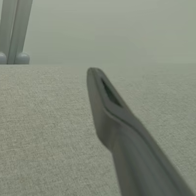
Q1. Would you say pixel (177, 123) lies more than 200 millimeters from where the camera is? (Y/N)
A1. Y

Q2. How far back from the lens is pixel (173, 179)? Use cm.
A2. Approx. 7.0 centimeters

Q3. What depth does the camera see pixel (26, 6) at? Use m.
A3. Approx. 0.562 meters

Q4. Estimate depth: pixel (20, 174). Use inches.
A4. Approx. 7.3 inches

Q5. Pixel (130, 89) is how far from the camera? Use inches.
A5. Approx. 14.4 inches

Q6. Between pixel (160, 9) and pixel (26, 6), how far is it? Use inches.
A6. Approx. 17.7 inches

